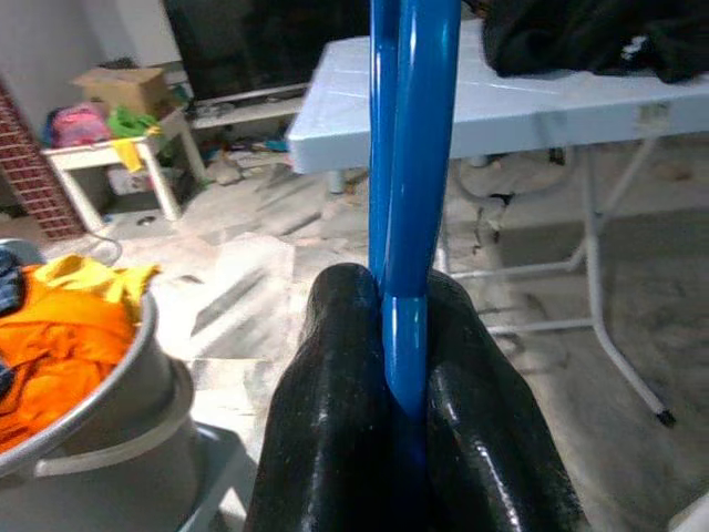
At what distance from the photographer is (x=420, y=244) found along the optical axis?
0.207 feet

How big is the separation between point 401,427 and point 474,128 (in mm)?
483

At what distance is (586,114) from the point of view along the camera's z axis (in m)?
0.49

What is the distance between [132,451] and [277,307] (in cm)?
101.6

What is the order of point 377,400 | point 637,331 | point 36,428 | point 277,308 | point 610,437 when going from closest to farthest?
point 377,400 < point 36,428 < point 610,437 < point 637,331 < point 277,308

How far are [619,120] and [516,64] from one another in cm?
16.6

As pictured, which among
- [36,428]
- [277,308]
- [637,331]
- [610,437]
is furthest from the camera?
[277,308]

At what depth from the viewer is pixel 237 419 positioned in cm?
113.6

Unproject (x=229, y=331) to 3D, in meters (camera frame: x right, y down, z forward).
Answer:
(-0.398, 0.216, 1.419)

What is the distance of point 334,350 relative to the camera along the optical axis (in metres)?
0.07

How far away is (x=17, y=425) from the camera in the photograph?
0.45m

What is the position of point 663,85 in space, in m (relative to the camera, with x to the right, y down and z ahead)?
(0.352, -0.203, 0.513)

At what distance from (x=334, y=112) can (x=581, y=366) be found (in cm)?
93.0

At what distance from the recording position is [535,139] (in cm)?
50.2

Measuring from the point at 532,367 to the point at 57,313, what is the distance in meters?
1.03

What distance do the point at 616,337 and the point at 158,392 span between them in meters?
1.12

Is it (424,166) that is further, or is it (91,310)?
(91,310)

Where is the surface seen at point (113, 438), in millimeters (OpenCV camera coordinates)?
(-264, 191, 488)

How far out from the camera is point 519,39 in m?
0.58

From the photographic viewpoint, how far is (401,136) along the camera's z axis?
62mm

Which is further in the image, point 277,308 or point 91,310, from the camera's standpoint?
point 277,308

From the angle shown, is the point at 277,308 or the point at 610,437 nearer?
the point at 610,437

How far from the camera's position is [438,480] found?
58 mm
